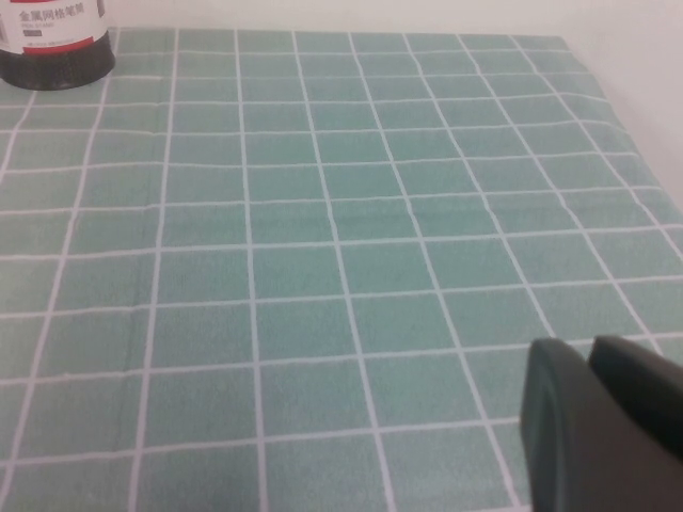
Operator: Does the camera see the spot at <288, 30> from a shorter distance than the spot at <337, 278>? Yes or no?
Robot: no
Operator: how far apart the spot at <61, 206> and the spot at <288, 30>
Robot: ~29.4 cm
Operator: Where along the depth axis is the spot at <447, 159>, counting from the camera?
Robot: 43.6 cm, roughly.
Operator: What's the z-distance of the spot at <191, 236> from the camera?
Robot: The camera is 35.8 cm from the spot at <191, 236>.
Operator: Range to the spot at <552, 330>?
Robot: That's 32.8 cm.
